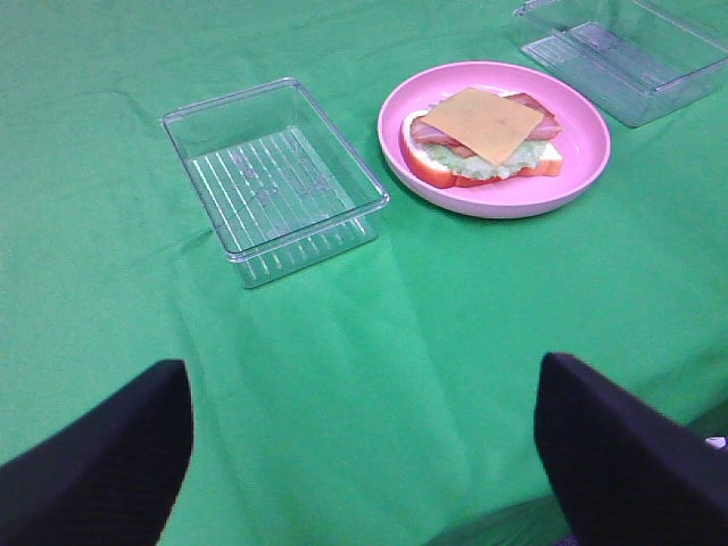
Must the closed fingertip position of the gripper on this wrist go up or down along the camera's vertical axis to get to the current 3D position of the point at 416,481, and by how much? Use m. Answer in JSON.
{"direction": "down", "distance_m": 0.111}

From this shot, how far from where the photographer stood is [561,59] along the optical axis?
0.618 metres

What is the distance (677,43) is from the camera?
2.112 ft

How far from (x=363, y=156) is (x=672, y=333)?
0.300m

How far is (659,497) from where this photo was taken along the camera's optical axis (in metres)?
0.077

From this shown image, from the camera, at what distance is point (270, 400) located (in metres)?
0.378

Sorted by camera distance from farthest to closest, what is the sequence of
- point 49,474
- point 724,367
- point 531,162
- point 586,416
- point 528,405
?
point 531,162 → point 724,367 → point 528,405 → point 586,416 → point 49,474

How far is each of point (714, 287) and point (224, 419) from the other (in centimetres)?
38.0

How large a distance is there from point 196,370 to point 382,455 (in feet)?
0.465

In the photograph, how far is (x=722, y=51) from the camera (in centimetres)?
61.1

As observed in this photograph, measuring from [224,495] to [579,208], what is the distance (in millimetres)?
364

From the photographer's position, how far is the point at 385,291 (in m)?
0.437

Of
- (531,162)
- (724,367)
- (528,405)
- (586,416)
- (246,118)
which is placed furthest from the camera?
(246,118)

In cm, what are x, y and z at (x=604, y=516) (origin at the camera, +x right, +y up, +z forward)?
(4.0, -4.4, 9.3)

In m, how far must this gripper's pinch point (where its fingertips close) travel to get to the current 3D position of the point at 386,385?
0.272

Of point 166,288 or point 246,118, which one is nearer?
point 166,288

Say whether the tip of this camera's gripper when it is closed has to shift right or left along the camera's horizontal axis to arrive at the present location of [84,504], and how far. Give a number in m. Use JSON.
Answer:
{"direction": "left", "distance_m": 0.037}

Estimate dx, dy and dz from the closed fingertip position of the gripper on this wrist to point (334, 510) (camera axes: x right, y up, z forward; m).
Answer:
(-0.016, -0.123, 0.214)

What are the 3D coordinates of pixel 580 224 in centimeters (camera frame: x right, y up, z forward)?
(18.7, 2.0, 48.3)

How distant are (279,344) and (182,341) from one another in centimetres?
7.0

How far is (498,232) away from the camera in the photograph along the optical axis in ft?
1.563

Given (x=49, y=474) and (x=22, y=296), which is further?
(x=22, y=296)

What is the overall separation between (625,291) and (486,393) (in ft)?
0.479

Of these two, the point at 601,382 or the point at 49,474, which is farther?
the point at 601,382

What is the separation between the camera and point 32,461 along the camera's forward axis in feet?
0.259

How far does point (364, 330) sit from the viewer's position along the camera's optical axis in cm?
41.4

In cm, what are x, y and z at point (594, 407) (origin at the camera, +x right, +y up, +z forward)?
(3.9, -2.7, 9.5)
